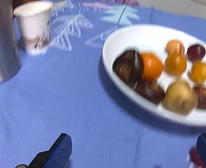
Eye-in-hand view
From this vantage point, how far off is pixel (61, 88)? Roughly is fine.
0.23 meters

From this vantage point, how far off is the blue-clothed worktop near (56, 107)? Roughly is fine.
0.21 meters

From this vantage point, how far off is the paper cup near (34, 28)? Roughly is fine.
0.25 meters

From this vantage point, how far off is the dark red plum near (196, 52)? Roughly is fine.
0.27 meters

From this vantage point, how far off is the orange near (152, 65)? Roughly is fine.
0.22 meters

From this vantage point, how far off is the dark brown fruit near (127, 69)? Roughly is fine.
0.20 meters

